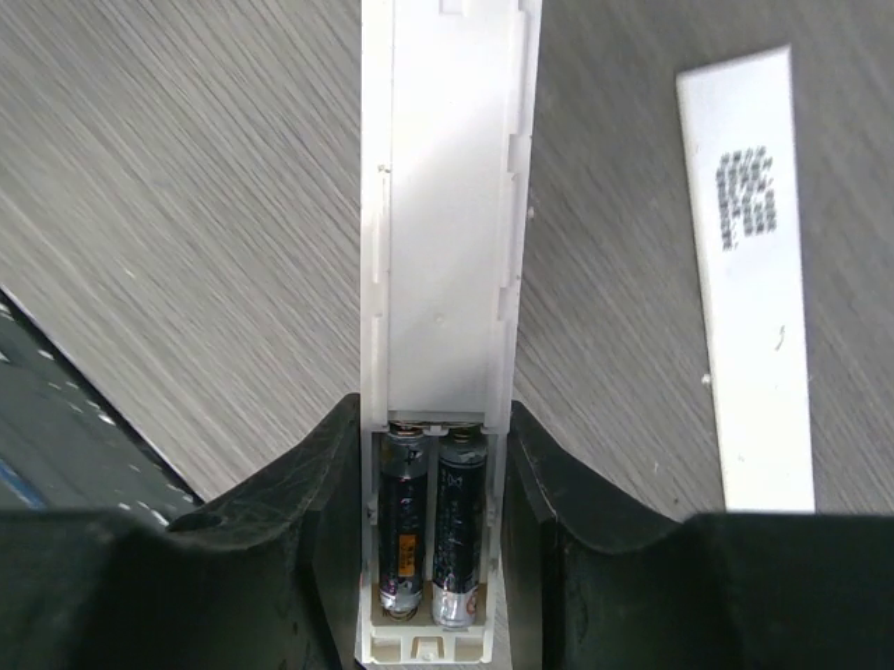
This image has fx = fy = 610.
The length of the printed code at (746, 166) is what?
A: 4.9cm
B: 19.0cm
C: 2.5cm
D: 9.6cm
C
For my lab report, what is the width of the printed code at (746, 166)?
1.5cm
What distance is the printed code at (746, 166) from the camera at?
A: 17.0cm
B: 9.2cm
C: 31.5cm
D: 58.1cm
A
